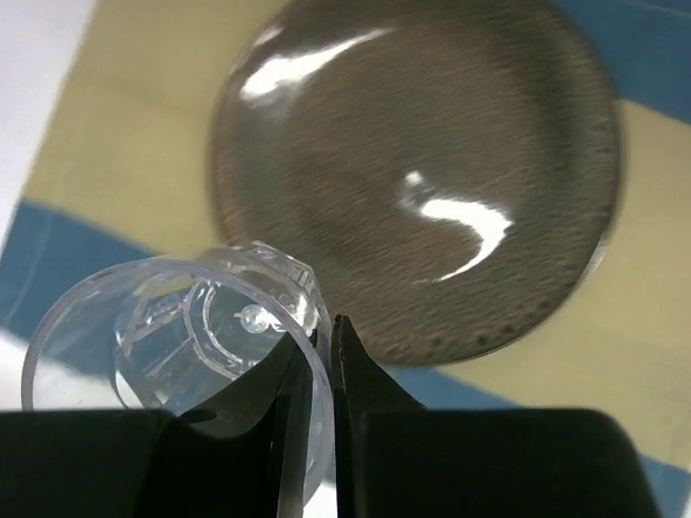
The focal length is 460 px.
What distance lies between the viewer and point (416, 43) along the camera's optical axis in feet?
0.94

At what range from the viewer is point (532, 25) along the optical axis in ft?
0.89

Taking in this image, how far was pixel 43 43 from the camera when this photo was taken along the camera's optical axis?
0.32 meters

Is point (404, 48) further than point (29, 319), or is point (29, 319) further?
point (29, 319)

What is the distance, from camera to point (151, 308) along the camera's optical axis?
0.17 metres

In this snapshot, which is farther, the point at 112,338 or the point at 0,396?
the point at 0,396

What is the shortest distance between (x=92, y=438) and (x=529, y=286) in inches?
10.63

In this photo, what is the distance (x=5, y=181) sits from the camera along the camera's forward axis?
32.2 cm

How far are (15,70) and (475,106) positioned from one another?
318 millimetres

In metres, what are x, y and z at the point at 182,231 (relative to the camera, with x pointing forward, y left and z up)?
(0.305, 0.108, 0.018)

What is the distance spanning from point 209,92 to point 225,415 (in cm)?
28.0

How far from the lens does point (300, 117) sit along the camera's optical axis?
29.3cm

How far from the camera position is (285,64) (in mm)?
291

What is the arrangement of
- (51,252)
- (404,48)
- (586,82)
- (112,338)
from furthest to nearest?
(51,252) → (404,48) → (586,82) → (112,338)

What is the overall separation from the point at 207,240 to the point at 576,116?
23.9 centimetres

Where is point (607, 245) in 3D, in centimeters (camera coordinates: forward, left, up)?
(28.1, -16.0, 0.8)

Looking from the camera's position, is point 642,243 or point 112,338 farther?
point 642,243

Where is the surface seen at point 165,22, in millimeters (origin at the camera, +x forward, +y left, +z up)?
(311, 122, 160)

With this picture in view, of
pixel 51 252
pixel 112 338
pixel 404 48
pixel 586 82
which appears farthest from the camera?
pixel 51 252

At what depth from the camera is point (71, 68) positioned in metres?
0.32

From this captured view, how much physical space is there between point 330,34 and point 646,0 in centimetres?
19.3

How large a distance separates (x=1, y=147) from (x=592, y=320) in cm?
41.4

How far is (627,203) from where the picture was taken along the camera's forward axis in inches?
11.02
